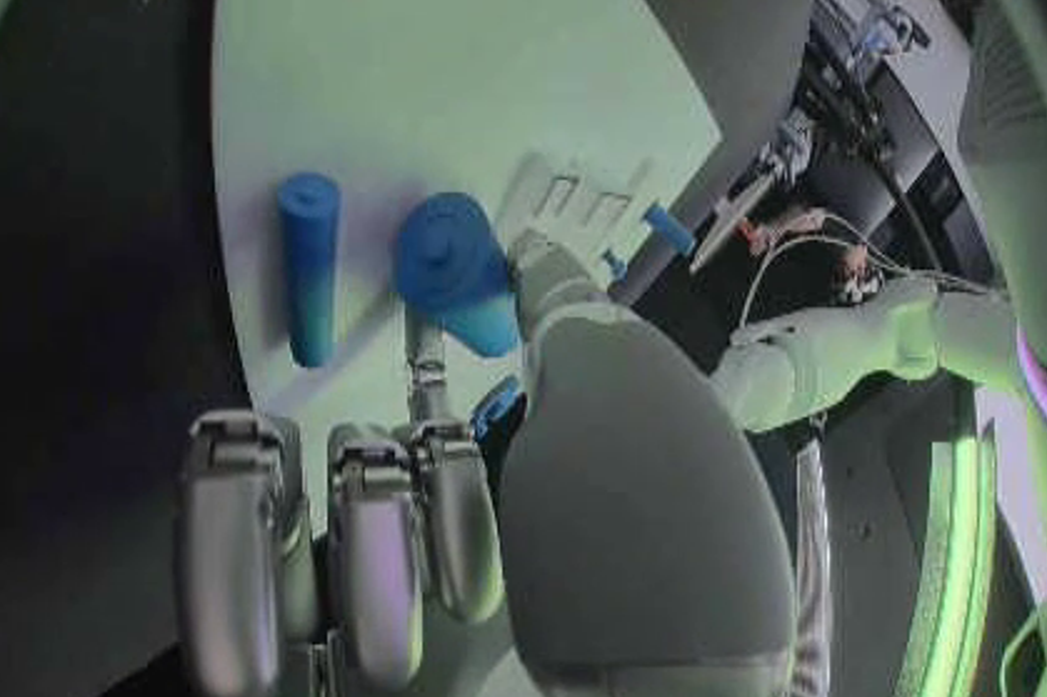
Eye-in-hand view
1. How long is it, the blue rod seen at (x=308, y=266)? Roughly is fine. Say it as you would aloud.
Two inches
